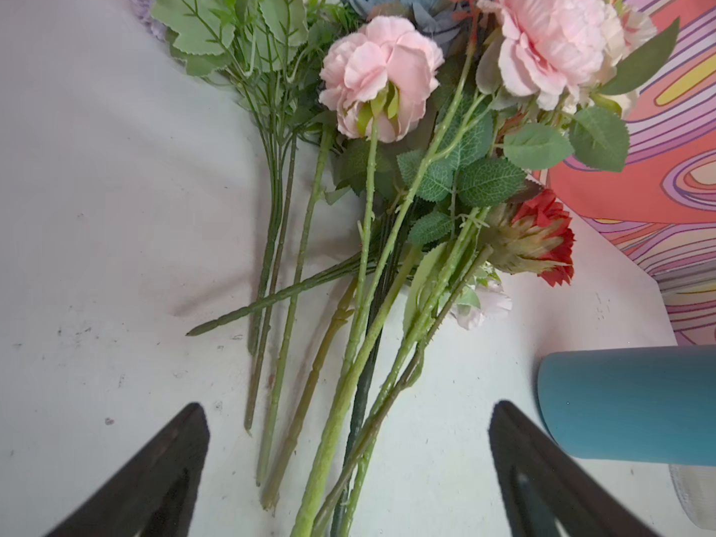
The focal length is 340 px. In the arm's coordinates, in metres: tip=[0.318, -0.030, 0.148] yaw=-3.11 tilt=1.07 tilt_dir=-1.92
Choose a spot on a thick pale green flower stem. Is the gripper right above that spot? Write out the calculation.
Thick pale green flower stem: at (327, 133)
Going straight down, the gripper lands at: (213, 424)
Error right in the image ~ 0.047 m
Error up in the image ~ 0.203 m
Image right, in the arm's axes = (cos(yaw), sin(yaw)) = (cos(-3.11), sin(-3.11)) = (-1.000, -0.032)
Image up, in the arm's axes = (-sin(yaw), cos(yaw)) = (0.032, -1.000)
Move = error right * image right + error up * image up = 0.047 * (-1.000, -0.032) + 0.203 * (0.032, -1.000) = (-0.041, -0.205) m
Goal = tip + move = (0.318, -0.030) + (-0.041, -0.205) = (0.277, -0.235) m
Distance to move = sqrt((-0.041)**2 + (-0.205)**2) = 0.209 m
Lined up (within 0.02 m)? 0.209 >= 0.02, so no
